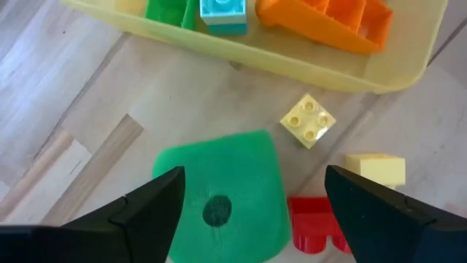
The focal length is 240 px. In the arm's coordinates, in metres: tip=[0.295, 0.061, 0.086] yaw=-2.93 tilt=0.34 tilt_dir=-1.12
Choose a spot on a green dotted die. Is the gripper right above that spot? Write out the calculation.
Green dotted die: at (218, 197)
Spot straight below the gripper: (257, 152)
Gap right in the image ≈ -0.021 m
Gap up in the image ≈ -0.017 m
Image right, in the arm's axes = (cos(yaw), sin(yaw)) = (cos(-2.93), sin(-2.93)) = (-0.978, -0.210)
Image up, in the arm's axes = (-sin(yaw), cos(yaw)) = (0.210, -0.978)
Move = gap right · image right + gap up · image up = -0.021 · (-0.978, -0.210) + (-0.017) · (0.210, -0.978) = (0.017, 0.021) m
Goal = tip + move = (0.295, 0.061) + (0.017, 0.021) = (0.312, 0.082) m
Distance to move = √(0.017² + 0.021²) = 0.027 m
Lined up (within 0.02 m)? 0.027 ≥ 0.02, so no
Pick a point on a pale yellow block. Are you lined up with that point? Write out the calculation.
Pale yellow block: at (376, 169)
Spot straight below the gripper: (257, 152)
Gap right in the image ≈ 0.087 m
Gap up in the image ≈ -0.009 m
Image right, in the arm's axes = (cos(yaw), sin(yaw)) = (cos(-2.93), sin(-2.93)) = (-0.978, -0.210)
Image up, in the arm's axes = (-sin(yaw), cos(yaw)) = (0.210, -0.978)
Move = gap right · image right + gap up · image up = 0.087 · (-0.978, -0.210) + (-0.009) · (0.210, -0.978) = (-0.087, -0.009) m
Goal = tip + move = (0.295, 0.061) + (-0.087, -0.009) = (0.208, 0.052) m
Distance to move = √((-0.087)² + (-0.009)²) = 0.087 m
Lined up (within 0.02 m)? 0.087 ≥ 0.02, so no
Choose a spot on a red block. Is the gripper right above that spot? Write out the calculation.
Red block: at (314, 223)
Spot straight below the gripper: (257, 152)
Gap right in the image ≈ 0.043 m
Gap up in the image ≈ -0.050 m
Image right, in the arm's axes = (cos(yaw), sin(yaw)) = (cos(-2.93), sin(-2.93)) = (-0.978, -0.210)
Image up, in the arm's axes = (-sin(yaw), cos(yaw)) = (0.210, -0.978)
Move = gap right · image right + gap up · image up = 0.043 · (-0.978, -0.210) + (-0.050) · (0.210, -0.978) = (-0.053, 0.040) m
Goal = tip + move = (0.295, 0.061) + (-0.053, 0.040) = (0.242, 0.101) m
Distance to move = √((-0.053)² + 0.040²) = 0.066 m
Lined up (within 0.02 m)? 0.066 ≥ 0.02, so no
